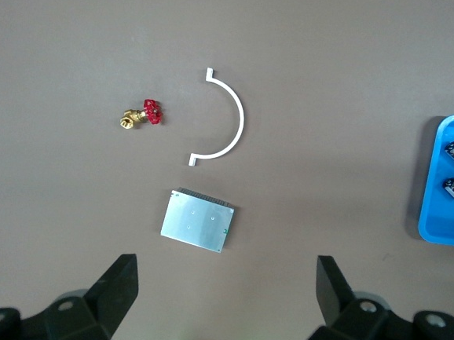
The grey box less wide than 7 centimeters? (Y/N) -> N
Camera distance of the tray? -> 64.5 centimeters
